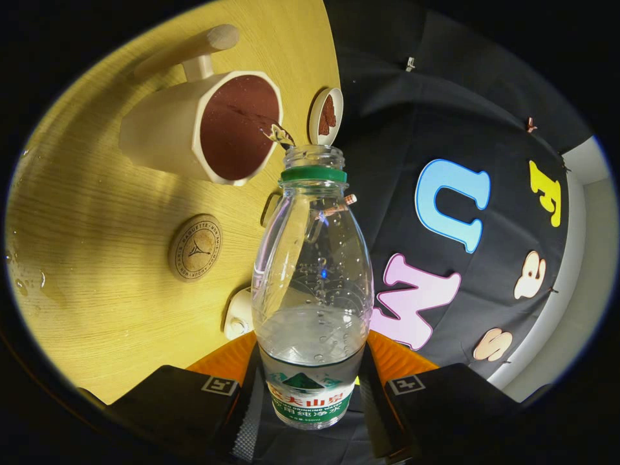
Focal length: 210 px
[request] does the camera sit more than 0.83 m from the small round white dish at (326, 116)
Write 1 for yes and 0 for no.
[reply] 0
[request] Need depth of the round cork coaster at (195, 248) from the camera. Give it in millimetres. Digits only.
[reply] 226
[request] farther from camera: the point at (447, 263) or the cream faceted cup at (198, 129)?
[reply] point at (447, 263)
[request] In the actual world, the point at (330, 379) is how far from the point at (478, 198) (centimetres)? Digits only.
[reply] 78.5
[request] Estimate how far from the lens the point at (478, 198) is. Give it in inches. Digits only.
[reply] 22.1
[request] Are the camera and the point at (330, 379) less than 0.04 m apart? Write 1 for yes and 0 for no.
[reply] 0
